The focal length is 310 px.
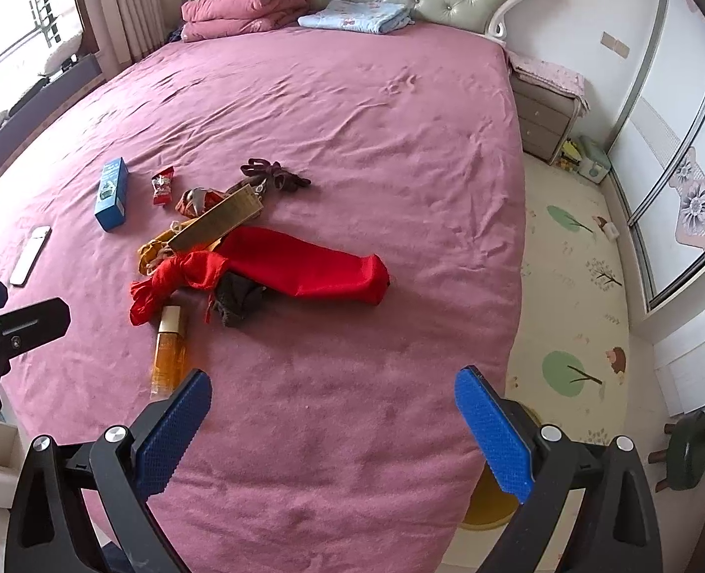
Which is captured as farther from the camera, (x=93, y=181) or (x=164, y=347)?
(x=93, y=181)

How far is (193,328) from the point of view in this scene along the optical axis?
32.4 centimetres

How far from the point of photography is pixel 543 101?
1100 millimetres

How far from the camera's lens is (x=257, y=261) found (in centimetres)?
33.9

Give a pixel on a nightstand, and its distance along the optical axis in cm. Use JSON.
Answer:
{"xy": [546, 119], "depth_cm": 116.9}

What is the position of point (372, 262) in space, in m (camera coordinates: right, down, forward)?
(0.020, -0.024, 0.317)

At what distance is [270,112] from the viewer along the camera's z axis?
1.881ft

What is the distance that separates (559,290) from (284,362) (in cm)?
109.4

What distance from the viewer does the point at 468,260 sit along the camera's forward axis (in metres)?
0.393

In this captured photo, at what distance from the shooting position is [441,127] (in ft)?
1.821

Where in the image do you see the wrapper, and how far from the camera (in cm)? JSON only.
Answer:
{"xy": [164, 186], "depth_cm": 42.4}

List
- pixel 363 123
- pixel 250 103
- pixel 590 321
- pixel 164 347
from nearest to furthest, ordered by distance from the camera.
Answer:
pixel 164 347
pixel 363 123
pixel 250 103
pixel 590 321

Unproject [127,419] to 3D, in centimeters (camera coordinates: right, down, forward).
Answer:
(-26.0, 15.7, 25.9)

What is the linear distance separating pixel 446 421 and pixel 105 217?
1.930 ft

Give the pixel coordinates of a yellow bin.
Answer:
(486, 502)

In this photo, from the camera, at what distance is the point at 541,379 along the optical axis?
813mm

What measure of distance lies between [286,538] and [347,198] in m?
0.437

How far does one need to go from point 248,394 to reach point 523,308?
94.8 centimetres

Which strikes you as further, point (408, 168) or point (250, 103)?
point (250, 103)

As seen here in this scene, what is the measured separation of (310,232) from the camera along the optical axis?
404 millimetres
